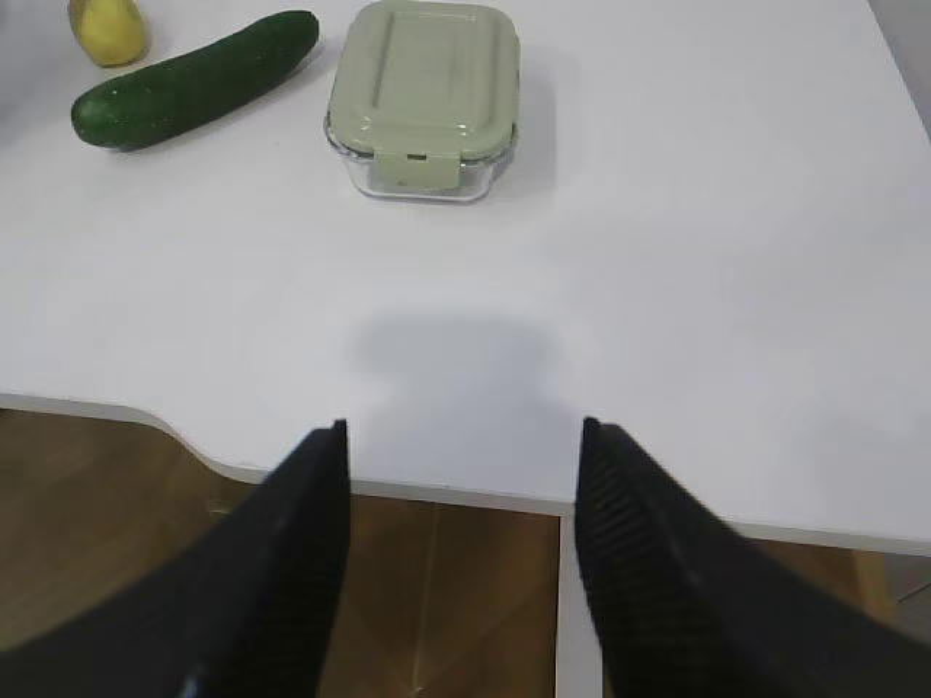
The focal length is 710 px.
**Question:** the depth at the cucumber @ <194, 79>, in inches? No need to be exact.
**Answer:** Around 17 inches.

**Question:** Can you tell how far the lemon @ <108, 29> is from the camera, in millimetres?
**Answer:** Roughly 467 millimetres from the viewpoint.

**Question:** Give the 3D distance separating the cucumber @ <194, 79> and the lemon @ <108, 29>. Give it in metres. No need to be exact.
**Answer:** approx 0.09 metres

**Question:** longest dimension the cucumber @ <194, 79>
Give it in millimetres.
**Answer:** I make the cucumber @ <194, 79> about 167 millimetres.

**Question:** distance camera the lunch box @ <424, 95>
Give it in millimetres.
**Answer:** It's about 395 millimetres away.

